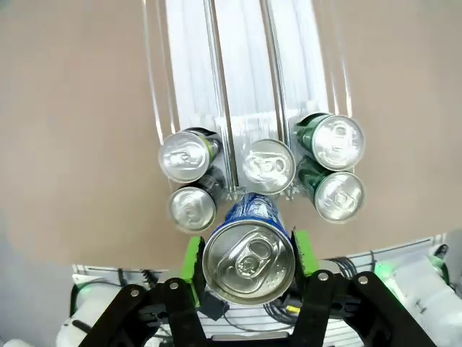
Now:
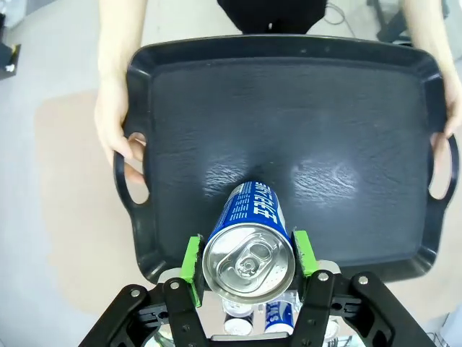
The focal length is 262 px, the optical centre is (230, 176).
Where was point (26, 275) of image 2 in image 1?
[16, 264]
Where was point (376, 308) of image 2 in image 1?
on the gripper
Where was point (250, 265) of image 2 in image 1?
moved
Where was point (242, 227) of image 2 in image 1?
moved
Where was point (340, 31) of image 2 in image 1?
out of view
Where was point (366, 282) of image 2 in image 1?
on the gripper
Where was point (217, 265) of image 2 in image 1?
moved
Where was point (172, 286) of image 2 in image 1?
on the gripper
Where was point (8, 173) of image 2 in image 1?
out of view
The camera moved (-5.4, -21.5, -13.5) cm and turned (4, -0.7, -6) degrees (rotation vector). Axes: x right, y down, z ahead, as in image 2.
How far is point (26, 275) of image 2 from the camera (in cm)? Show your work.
In image 1: (16, 264)
Lens distortion: too large to triangulate
Depth ≈ 168.0 cm
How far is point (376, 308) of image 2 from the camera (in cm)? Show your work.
In image 1: it moves with the camera, so can't triangulate
Depth ≈ 8.0 cm
